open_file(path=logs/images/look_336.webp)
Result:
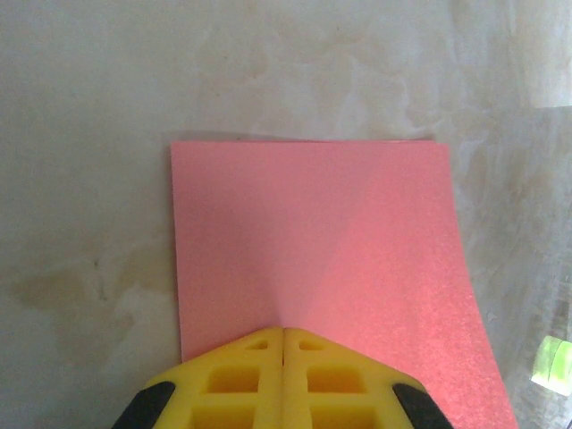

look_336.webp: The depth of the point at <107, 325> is 6.7 cm.
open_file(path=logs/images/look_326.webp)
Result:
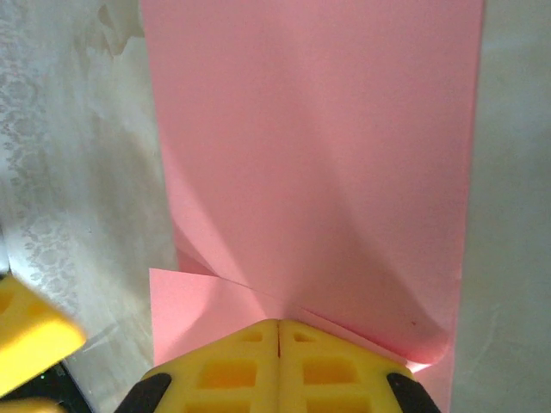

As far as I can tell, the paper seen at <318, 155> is 7.5 cm from the camera.
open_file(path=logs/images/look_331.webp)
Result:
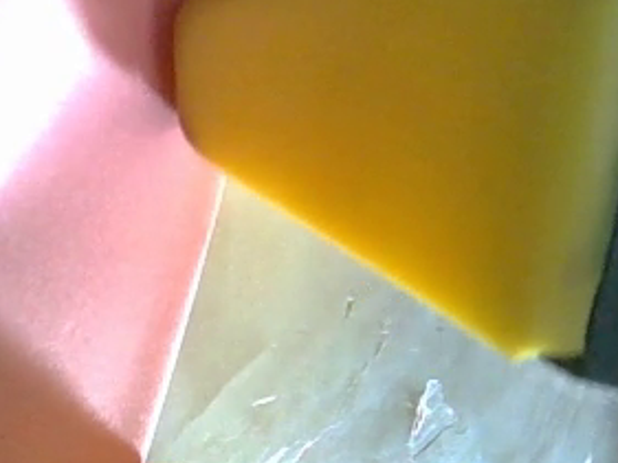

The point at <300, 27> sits 6.8 cm from the camera.
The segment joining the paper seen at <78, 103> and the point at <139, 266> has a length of 1.9 cm.
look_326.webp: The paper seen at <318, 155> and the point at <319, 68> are 1.8 cm apart.
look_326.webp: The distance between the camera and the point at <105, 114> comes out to 15.4 cm.
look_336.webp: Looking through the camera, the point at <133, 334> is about 7.0 cm away.
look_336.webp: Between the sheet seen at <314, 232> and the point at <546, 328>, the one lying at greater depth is the point at <546, 328>.
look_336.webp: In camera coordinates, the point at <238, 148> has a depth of 7.8 cm.
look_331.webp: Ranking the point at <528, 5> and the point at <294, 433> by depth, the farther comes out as the point at <294, 433>.
